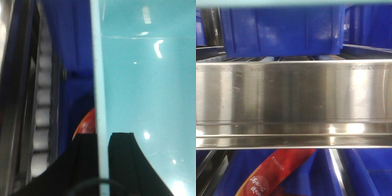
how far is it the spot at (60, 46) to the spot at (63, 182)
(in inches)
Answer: approx. 11 in
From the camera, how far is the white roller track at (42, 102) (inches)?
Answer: approx. 14 in
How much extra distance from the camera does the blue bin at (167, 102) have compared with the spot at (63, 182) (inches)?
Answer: approx. 5 in
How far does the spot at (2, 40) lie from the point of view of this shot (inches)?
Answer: approx. 15 in
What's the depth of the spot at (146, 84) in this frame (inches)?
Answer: approx. 8 in
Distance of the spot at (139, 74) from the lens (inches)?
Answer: approx. 8 in
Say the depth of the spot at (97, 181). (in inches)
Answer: approx. 3 in
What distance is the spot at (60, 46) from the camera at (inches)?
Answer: approx. 13 in
